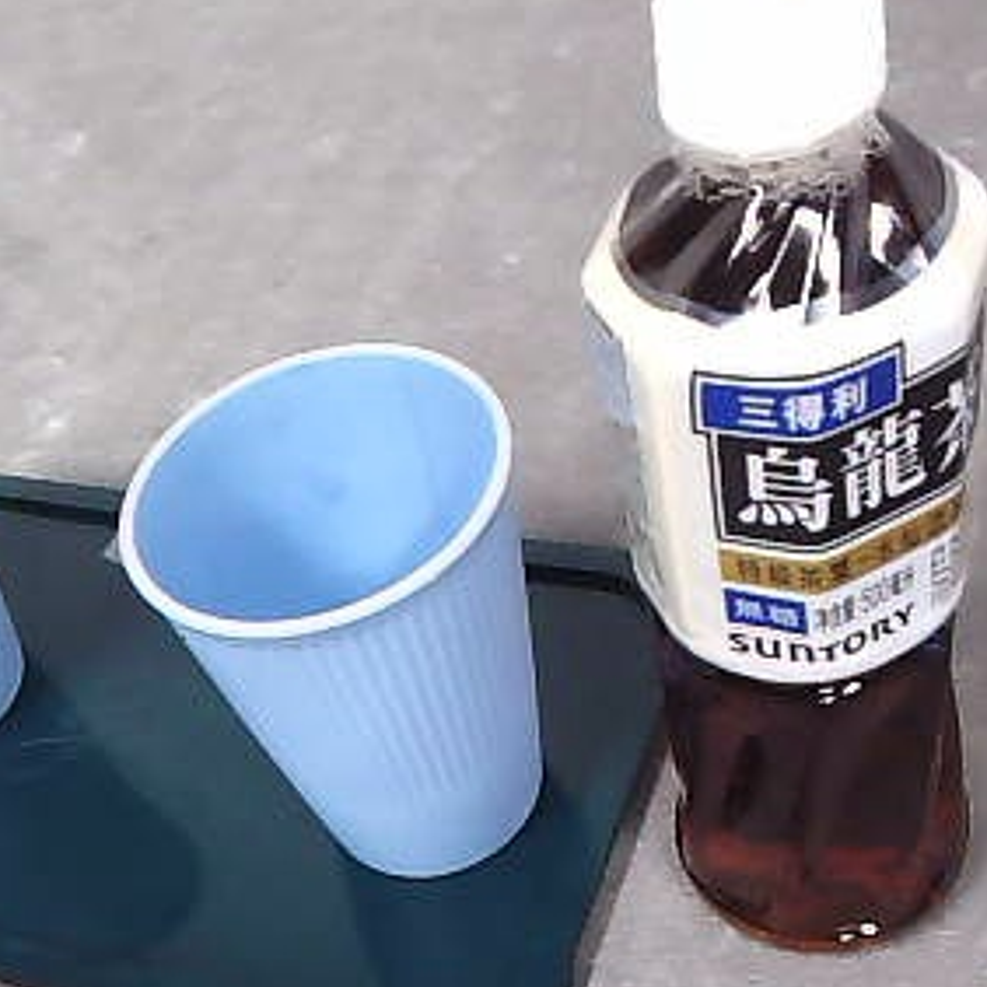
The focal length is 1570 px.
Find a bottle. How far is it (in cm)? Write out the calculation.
Position in the image: (789, 278)
Opposite edges: (631, 427), (967, 443)
Size in the image = sqrt((967 - 631)^2 + (443 - 427)^2) = 336 px
True size: about 5.1 cm
Depth = focal length * true size / size in the image = 1570 * 5.1 / 336 = 23.8 cm
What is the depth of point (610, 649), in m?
0.412
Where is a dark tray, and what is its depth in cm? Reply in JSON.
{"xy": [113, 855], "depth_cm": 40.9}
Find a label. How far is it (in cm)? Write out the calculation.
Position in the image: (803, 446)
Opposite edges: (638, 460), (974, 411)
Size in the image = sqrt((974 - 638)^2 + (460 - 411)^2) = 340 px
True size: about 5.1 cm
Depth = focal length * true size / size in the image = 1570 * 5.1 / 340 = 23.5 cm
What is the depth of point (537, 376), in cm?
48.7
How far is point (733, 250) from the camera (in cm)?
22.7
